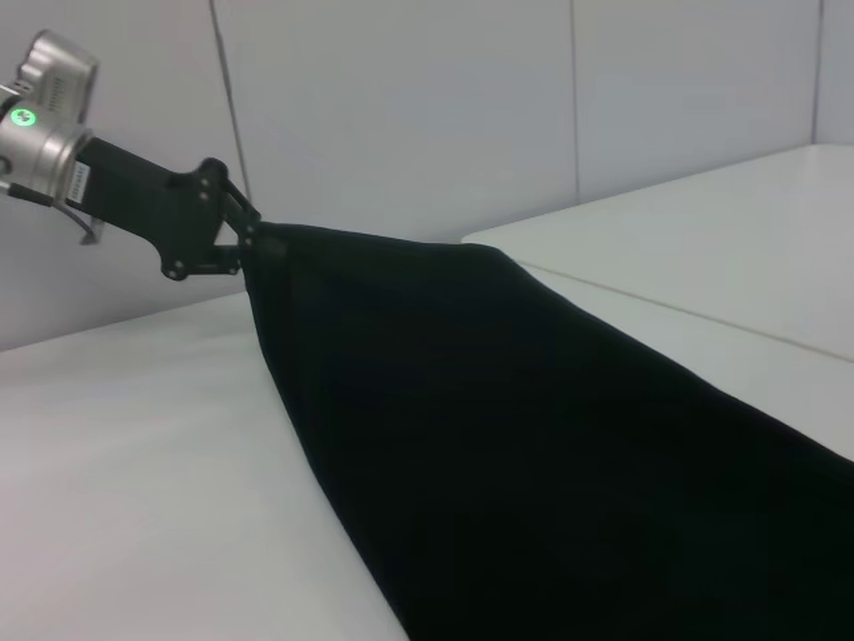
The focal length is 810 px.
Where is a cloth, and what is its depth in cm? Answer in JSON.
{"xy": [531, 480], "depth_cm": 38.0}
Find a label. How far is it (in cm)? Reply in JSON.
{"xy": [82, 170], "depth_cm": 54.1}
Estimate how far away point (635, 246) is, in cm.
74.8
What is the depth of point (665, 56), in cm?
94.0
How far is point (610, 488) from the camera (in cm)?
36.7
